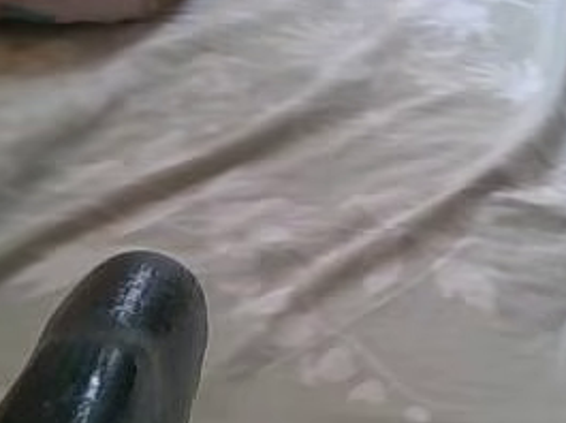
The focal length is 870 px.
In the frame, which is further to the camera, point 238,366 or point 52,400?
point 238,366

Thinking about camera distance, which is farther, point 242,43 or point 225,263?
point 242,43

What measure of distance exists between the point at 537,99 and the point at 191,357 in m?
0.492

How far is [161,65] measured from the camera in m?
0.552

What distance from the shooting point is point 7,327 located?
379 mm

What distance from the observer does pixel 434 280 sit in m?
0.416

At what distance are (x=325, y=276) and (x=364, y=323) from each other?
0.034 m

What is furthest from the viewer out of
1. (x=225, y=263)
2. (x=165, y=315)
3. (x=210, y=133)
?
(x=210, y=133)

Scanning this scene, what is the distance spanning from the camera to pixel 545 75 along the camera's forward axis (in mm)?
578

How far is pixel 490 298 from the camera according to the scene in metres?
0.409

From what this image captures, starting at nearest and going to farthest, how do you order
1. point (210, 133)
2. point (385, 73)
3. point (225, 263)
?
point (225, 263), point (210, 133), point (385, 73)

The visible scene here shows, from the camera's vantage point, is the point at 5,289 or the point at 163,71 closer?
the point at 5,289

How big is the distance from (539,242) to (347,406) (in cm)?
15.3

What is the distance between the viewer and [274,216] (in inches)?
17.59

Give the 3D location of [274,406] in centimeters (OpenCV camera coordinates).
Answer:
(-0.4, 8.1, 35.4)

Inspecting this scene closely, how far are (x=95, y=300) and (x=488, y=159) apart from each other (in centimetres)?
43.1

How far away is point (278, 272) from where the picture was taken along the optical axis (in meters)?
0.414

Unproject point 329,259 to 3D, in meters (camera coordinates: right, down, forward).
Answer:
(0.023, 0.024, 0.424)

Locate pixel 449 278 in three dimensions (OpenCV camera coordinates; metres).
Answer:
(0.081, 0.033, 0.418)

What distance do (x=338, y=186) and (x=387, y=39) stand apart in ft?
0.570

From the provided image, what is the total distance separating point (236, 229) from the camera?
438 mm

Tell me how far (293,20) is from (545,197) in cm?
23.4

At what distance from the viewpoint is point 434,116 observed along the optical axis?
0.530 m
